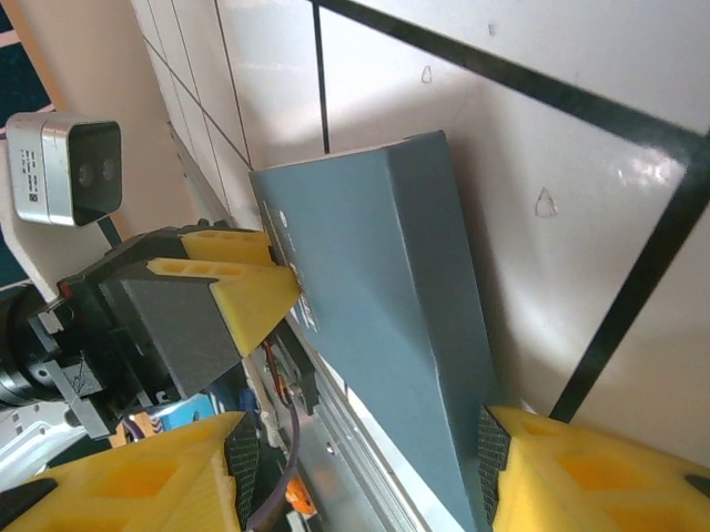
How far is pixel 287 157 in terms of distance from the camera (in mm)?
183

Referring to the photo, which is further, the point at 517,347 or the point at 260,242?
the point at 260,242

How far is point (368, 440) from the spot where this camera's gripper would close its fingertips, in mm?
155

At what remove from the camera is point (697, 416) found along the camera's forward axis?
61mm

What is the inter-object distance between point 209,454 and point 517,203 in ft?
0.220

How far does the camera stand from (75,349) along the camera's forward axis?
0.598 ft

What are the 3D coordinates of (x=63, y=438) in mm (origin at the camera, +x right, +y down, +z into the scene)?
(-218, 126, 325)

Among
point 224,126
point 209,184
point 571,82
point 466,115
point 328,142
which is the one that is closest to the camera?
point 571,82

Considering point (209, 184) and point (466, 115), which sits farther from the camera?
point (209, 184)

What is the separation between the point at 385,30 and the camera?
0.300ft

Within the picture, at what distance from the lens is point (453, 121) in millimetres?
84

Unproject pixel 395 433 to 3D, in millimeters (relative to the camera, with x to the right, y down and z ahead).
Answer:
(13, 50, 135)

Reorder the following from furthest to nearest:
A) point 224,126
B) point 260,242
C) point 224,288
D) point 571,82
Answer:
point 224,126
point 260,242
point 224,288
point 571,82

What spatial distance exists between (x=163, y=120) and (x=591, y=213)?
0.562m

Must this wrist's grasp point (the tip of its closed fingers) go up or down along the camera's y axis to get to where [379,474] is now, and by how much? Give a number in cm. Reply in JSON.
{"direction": "down", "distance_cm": 8.0}

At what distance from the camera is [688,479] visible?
6.0 cm

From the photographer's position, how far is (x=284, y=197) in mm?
147

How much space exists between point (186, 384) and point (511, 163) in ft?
0.530

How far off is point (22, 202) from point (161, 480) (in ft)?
0.545

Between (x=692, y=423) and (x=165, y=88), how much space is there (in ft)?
1.638

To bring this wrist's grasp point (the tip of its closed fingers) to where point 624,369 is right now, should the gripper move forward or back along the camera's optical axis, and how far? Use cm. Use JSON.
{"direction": "back", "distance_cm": 2.3}

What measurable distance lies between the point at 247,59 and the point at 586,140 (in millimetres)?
157

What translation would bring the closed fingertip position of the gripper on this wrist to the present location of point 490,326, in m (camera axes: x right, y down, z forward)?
(0.029, -0.022, 0.005)

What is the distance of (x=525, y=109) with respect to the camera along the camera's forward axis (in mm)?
68

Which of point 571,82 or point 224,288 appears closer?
point 571,82

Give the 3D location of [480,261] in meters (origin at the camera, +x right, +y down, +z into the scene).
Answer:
(0.027, -0.002, 0.093)

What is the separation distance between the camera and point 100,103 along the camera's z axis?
488 millimetres
